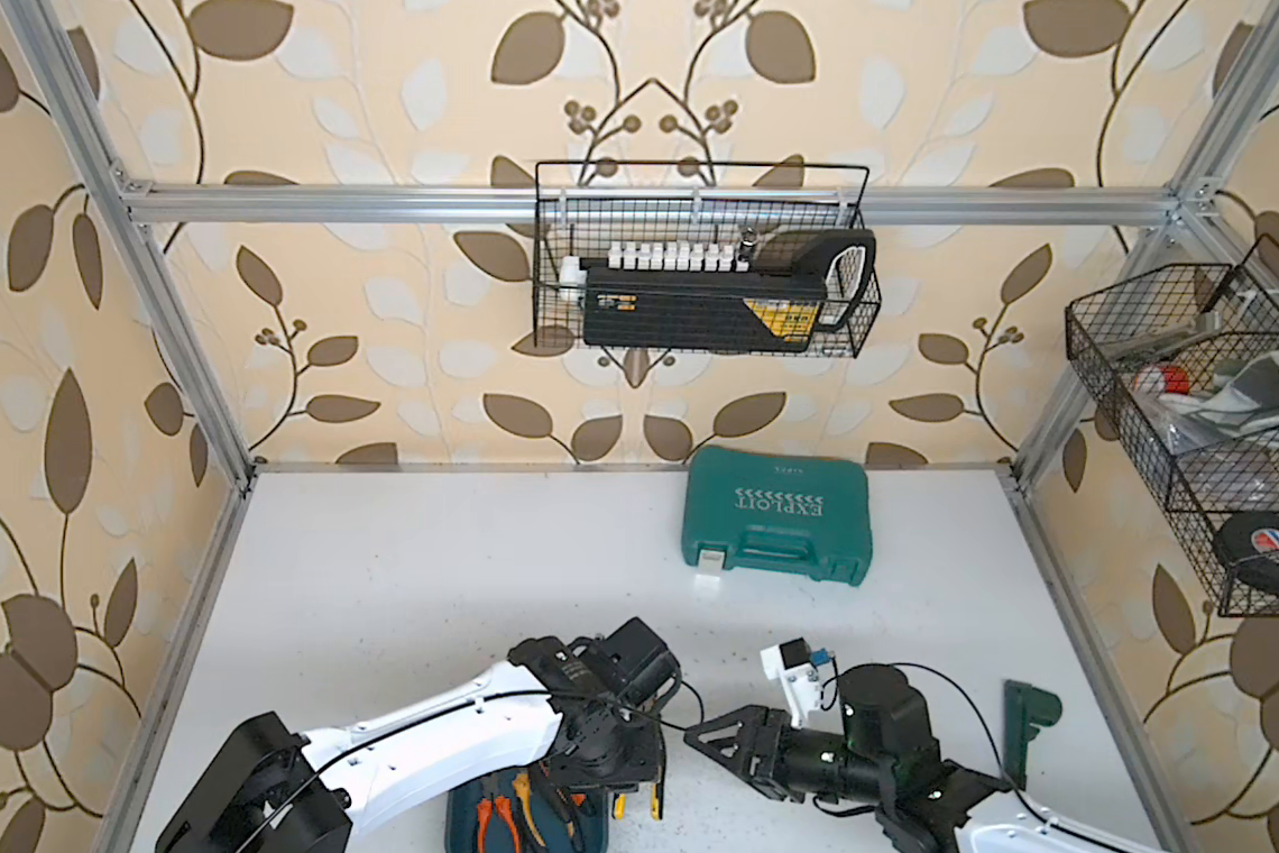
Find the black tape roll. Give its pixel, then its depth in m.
(1276, 556), 0.733 m
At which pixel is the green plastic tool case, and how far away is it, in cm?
(743, 508), 112.2 cm
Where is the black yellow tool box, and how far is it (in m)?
(774, 304), 0.853 m
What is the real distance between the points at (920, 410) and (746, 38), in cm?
57.8
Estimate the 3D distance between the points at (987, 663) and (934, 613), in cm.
8.9
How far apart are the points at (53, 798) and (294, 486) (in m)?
0.53
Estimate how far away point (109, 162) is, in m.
0.91
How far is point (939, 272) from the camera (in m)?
1.00
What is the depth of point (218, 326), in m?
1.09
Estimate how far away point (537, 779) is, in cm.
89.6
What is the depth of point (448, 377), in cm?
114.5
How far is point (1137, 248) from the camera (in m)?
0.99
